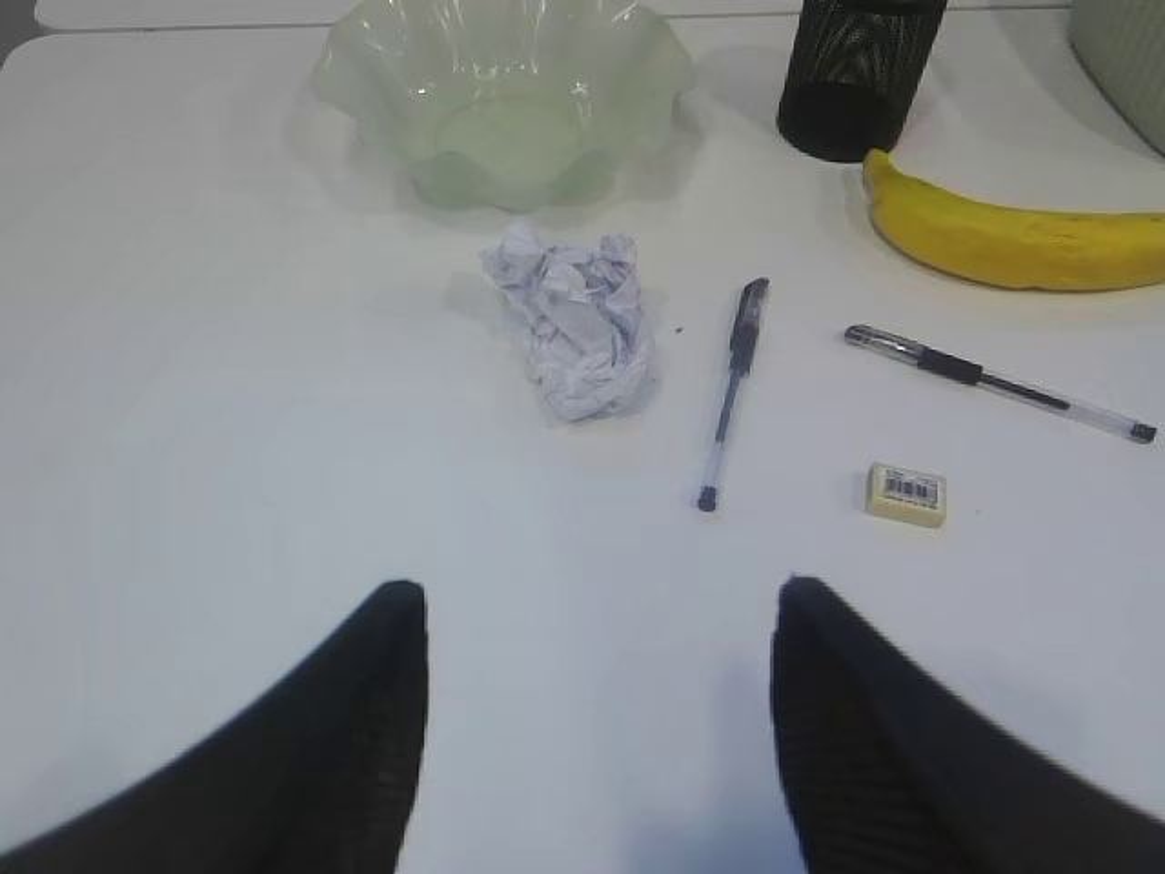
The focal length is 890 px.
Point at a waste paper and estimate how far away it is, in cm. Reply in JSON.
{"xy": [574, 319], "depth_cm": 42.0}
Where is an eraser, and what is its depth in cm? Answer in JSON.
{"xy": [907, 492], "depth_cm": 39.8}
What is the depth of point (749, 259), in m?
0.51
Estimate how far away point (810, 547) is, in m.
0.39
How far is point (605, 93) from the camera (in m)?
0.58
